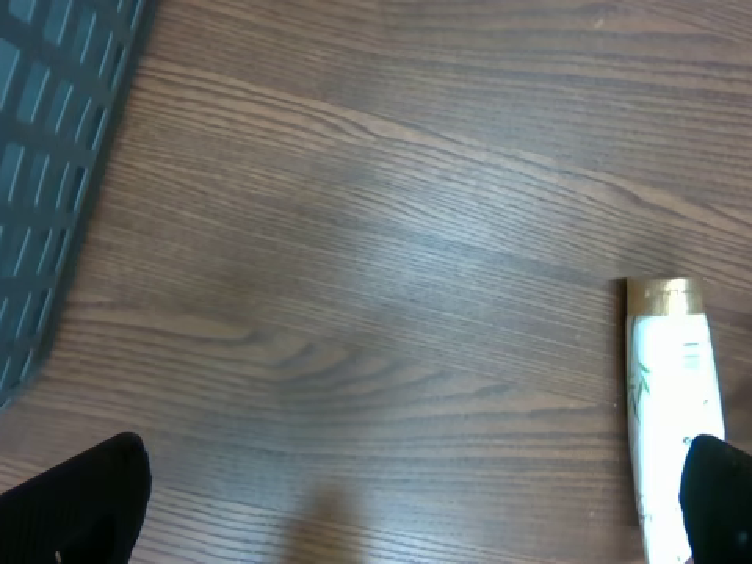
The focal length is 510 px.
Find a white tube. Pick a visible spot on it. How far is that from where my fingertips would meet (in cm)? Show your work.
Where the fingertips would meet: pixel (402, 463), depth: about 9.5 cm
White tube: pixel (676, 406), depth: about 33.0 cm
Forward = object depth - fingertip depth = 33.0 - 9.5 = 23.5 cm
Right of the fingertips: about 17.6 cm
Down from the fingertips: about 4.6 cm
Distance = sqrt(forward^2 + right^2 + down^2) = sqrt(23.5^2 + 17.6^2 + 4.6^2) = 29.7 cm
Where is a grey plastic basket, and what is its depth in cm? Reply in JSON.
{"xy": [21, 65], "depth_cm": 20.2}
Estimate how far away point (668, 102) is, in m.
0.364
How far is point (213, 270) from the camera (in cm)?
34.0
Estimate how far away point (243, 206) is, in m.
0.340
